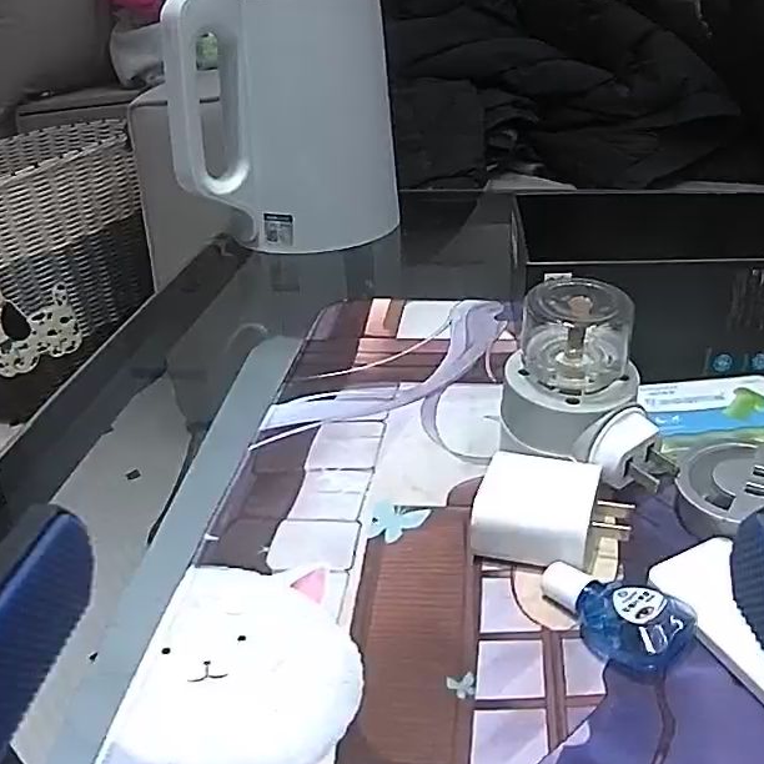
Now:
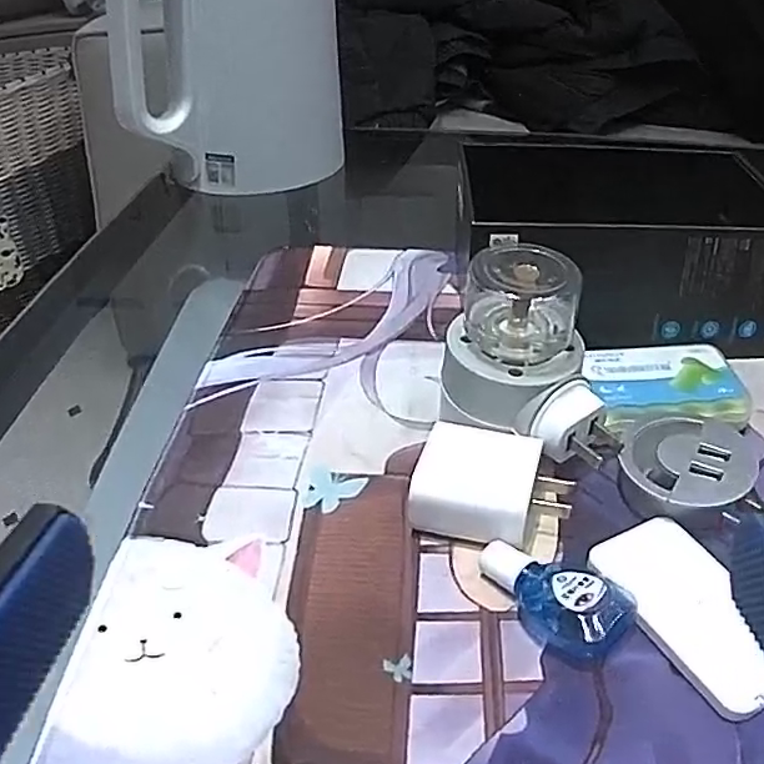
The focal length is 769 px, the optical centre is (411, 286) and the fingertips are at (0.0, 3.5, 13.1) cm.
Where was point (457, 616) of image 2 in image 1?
[519, 635]
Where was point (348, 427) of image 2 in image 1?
[410, 464]
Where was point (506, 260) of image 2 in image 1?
[560, 293]
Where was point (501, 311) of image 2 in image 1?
[557, 343]
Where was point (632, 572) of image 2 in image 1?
[690, 587]
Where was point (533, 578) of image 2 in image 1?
[594, 596]
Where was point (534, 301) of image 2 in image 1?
[589, 331]
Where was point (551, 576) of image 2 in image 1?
[611, 592]
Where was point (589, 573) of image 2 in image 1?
[649, 588]
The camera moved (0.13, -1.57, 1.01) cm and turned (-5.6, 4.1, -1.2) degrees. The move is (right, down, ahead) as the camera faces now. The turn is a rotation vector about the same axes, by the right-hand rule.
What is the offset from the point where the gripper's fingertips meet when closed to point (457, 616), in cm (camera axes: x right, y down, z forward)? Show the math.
Match in image 1: (519, 635)
Lens distortion: too large to triangulate
Depth ~ 23.7 cm
Right of the camera ~ 1.5 cm
Down from the camera ~ 10.9 cm
From the fingertips = (right, down, depth) - fingertips = (1.5, 10.9, 23.7) - (0.0, 3.5, 13.1) = (1.5, 7.4, 10.6) cm
Between the fingers? no
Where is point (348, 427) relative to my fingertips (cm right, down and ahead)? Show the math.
Match in image 1: (410, 464)
Lens distortion: small
Corrected for the turn = (410, 464) rotated by (5.6, -4.1, 1.2) degrees = (352, 386)
Parallax in y = 386 - 427 = -41 px
Pixels from centre = 386 - 286 = 100 px
Depth = (focal length * move down - pixels from centre * move ahead) / parallax = (769 * (-1.57) - 100 * 1.01) / (-41) = (-1207.33 - 101) / (-41) = -1308.33 / (-41) = 31.9 cm
Right of the camera = (x - centre x) * depth / focal length = (348 - 411) * 31.9 / 769 = -2.6 cm
Down from the camera = (y - centre y) * depth / focal length = (427 - 286) * 31.9 / 769 = 5.8 cm
From the fingertips = (right, down, depth) - fingertips = (-2.6, 5.8, 31.9) - (0.0, 3.5, 13.1) = (-2.6, 2.3, 18.8) cm
Between the fingers? no
